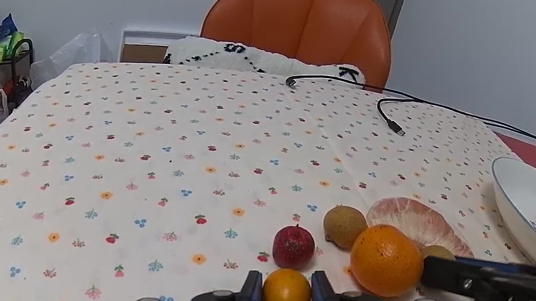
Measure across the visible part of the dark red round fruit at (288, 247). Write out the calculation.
Physical size: about 2.3 cm
Opposite edges: (272, 247), (314, 247)
Size in the image = 314 - 272 = 42 px
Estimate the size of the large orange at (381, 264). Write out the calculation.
Physical size: about 3.7 cm
Opposite edges: (361, 285), (408, 238)
Size in the image = sqrt((408 - 361)^2 + (285 - 238)^2) = 66 px
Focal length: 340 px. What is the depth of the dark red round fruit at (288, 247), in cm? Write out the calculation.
Distance from the camera = focal length * physical size / size in the image = 340 * 2.3 / 42 = 18.6 cm
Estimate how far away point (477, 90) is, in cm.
111.3
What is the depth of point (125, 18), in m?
1.306
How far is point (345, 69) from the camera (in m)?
0.752
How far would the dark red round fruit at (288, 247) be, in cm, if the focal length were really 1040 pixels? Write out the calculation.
Distance from the camera = focal length * physical size / size in the image = 1040 * 2.3 / 42 = 57.0 cm
